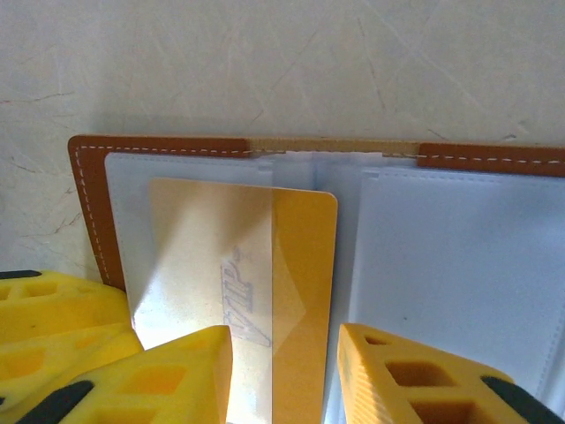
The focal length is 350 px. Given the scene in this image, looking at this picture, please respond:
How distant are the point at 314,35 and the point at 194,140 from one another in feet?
0.143

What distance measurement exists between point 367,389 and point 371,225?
0.039 meters

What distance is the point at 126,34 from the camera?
0.099 meters

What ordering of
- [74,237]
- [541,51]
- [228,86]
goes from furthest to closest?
[74,237] → [228,86] → [541,51]

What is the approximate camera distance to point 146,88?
0.102 metres

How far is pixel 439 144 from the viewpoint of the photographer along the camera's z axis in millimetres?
85

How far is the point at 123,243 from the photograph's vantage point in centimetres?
11.2

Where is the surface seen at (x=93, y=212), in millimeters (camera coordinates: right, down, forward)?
(-63, 0, 117)

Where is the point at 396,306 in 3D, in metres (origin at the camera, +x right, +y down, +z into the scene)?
(0.032, 0.025, 0.093)

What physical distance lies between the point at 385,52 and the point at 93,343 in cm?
11.1

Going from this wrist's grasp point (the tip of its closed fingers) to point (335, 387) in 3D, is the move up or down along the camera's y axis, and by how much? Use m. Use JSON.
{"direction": "down", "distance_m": 0.019}

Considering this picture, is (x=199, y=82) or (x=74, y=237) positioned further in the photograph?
(x=74, y=237)

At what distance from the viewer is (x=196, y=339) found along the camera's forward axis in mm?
82

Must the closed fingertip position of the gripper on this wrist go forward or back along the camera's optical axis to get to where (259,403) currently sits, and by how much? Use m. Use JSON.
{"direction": "forward", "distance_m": 0.024}

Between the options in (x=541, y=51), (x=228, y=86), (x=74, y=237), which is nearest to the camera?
(x=541, y=51)

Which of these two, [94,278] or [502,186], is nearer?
[502,186]

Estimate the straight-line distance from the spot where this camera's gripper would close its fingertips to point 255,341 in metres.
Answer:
0.018

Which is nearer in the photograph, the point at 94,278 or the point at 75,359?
the point at 75,359

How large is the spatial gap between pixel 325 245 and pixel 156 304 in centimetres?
6.2

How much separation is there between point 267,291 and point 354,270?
0.085ft

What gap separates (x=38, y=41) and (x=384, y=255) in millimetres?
122

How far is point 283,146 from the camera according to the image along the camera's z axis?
97mm

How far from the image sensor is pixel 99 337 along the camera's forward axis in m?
0.101

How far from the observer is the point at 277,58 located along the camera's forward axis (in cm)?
9.0

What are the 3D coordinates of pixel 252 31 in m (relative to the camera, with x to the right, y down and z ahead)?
(-0.007, -0.047, 0.089)

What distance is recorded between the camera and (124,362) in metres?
0.070

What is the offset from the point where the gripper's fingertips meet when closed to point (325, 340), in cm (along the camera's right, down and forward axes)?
(1.2, 0.2, 0.9)
